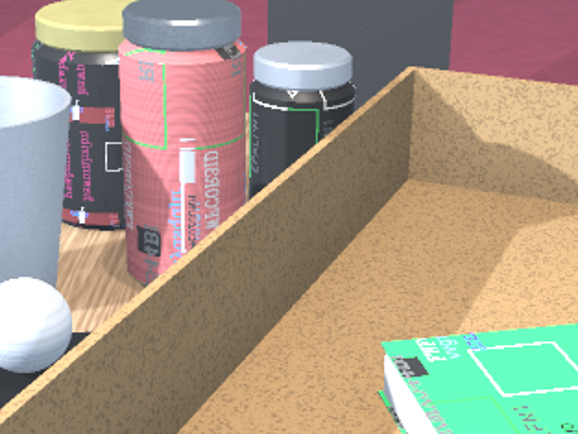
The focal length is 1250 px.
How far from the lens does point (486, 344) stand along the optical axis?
53.9 cm

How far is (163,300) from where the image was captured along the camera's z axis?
0.48 m

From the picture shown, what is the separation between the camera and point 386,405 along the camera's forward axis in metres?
0.54

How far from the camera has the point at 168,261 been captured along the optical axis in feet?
2.08

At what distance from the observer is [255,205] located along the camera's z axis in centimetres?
55.8

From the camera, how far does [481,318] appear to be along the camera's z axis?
0.62 m
